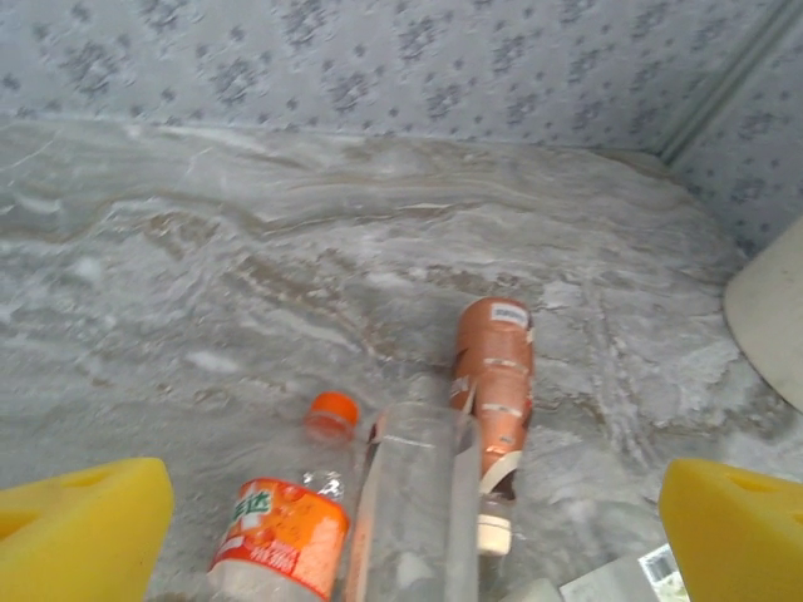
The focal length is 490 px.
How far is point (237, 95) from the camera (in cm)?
47.4
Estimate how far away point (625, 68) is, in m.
0.626
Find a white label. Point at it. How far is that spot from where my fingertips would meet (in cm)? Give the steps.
Where the fingertips would meet: at (414, 486), depth ≈ 9.3 cm
White label: at (503, 312), depth ≈ 34.3 cm
Ahead = object depth - fingertip depth = 34.3 - 9.3 = 25.0 cm
Right of the fingertips ≈ 6.5 cm
Down from the fingertips ≈ -2.7 cm
Distance = √(ahead² + right² + down²) = √(25.0² + 6.5² + (-2.7)²) = 26.0 cm
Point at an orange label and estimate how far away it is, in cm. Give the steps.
Position in the image: (289, 529)
Edges: (232, 519), (340, 551)
Span in pixels = √((340 - 232)² + (551 - 519)²) = 113 px
Real span ≈ 5.4 cm
Distance from the camera = focal length · real span / span in pixels = 490 · 5.4 / 113 = 23.4 cm
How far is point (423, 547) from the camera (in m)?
0.263
